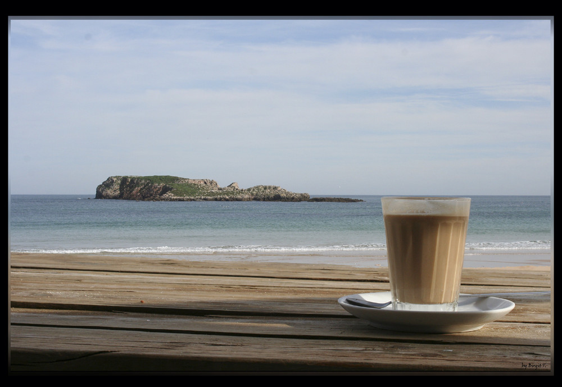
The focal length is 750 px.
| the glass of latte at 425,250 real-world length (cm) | 10 |
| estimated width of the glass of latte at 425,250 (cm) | 7 |
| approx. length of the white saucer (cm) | 14 |
